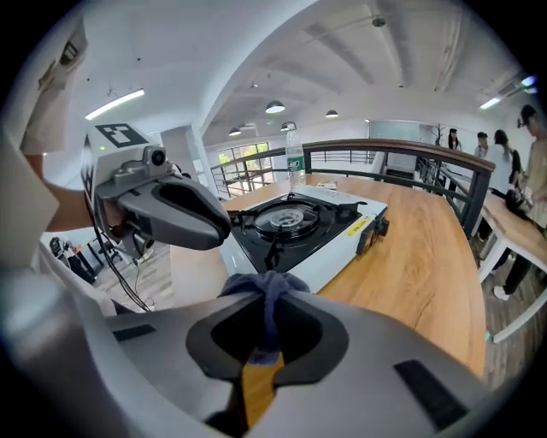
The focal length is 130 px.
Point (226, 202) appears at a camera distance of 0.69 m.
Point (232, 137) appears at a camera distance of 4.97 m.
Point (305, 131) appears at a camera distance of 5.39 m.
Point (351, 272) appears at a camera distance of 0.20 m.
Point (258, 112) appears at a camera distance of 4.58 m.
